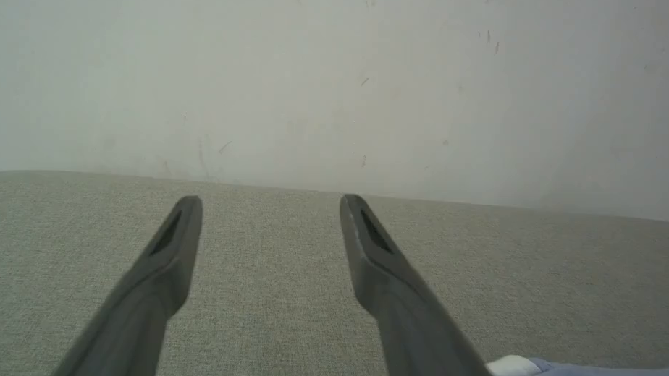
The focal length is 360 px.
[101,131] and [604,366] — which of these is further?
[101,131]

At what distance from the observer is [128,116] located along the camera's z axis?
0.505 meters

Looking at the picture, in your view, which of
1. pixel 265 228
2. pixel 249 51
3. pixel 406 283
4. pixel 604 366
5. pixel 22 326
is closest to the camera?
pixel 406 283

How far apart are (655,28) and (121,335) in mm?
763

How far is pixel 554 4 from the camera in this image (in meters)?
0.513

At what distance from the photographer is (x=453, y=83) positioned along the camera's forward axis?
553 mm

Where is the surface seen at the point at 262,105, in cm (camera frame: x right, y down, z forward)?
(-10.9, -12.5, 52.7)

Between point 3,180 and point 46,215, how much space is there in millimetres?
125

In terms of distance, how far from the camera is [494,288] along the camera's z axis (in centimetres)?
33.7

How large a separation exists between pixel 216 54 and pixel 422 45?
0.296 m

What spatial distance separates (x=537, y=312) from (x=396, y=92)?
0.342 m

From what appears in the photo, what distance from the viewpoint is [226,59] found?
48.3 centimetres

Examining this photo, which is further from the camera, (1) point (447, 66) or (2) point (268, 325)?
(1) point (447, 66)

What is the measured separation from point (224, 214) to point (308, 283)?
12.8 cm

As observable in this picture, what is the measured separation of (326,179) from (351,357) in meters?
0.387

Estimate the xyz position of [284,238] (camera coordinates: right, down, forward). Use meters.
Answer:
(-0.049, 0.049, 0.346)

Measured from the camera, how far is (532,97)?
58.5 cm

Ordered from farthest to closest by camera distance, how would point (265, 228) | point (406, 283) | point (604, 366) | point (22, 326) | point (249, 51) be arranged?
point (249, 51) > point (265, 228) > point (604, 366) > point (22, 326) > point (406, 283)

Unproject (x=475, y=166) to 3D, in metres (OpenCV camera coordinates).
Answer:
(0.235, -0.037, 0.638)

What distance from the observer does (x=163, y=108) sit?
1.663ft

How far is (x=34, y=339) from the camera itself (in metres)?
0.207

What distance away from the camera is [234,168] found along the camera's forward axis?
577mm

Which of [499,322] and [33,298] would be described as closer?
[33,298]
